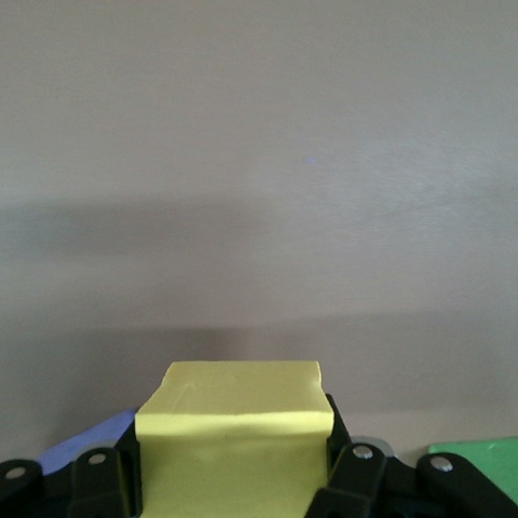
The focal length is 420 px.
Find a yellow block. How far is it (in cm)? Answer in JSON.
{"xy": [233, 434], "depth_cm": 12.4}
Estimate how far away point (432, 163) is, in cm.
24.5
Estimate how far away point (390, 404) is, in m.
0.261
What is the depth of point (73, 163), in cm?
23.4
